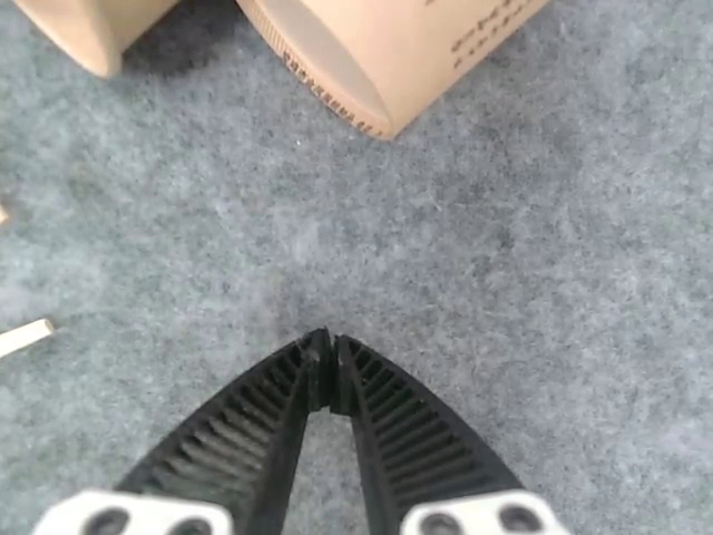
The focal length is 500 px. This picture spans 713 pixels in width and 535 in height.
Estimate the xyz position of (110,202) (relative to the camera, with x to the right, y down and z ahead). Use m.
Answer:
(-0.065, -0.017, 0.129)

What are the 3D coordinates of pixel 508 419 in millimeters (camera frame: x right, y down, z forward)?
(40, 43, 142)

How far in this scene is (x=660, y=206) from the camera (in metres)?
0.155

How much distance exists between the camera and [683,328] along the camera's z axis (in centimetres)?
15.3

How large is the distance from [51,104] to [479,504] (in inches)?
5.31

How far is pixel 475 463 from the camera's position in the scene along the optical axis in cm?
8.6

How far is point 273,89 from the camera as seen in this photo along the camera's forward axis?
0.139m

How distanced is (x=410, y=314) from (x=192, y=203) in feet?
0.215

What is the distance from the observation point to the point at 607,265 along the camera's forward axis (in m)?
0.151

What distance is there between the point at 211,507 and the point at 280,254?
0.072 meters

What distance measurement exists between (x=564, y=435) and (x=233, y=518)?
10.5cm

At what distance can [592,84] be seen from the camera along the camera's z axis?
154mm

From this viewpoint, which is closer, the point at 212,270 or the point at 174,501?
the point at 174,501

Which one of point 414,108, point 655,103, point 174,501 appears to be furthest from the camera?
point 655,103

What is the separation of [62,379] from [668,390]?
16.7 centimetres

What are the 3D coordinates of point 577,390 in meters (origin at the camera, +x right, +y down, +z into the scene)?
(0.061, 0.035, 0.146)

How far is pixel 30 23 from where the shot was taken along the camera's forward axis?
5.06 inches

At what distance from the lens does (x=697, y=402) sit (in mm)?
152

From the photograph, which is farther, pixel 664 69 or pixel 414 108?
pixel 664 69

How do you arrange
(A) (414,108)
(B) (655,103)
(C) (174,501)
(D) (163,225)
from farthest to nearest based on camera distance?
1. (B) (655,103)
2. (D) (163,225)
3. (A) (414,108)
4. (C) (174,501)

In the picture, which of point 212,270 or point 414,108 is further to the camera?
point 212,270

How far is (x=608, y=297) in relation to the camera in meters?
0.150

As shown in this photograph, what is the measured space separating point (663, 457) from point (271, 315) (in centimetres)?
12.2
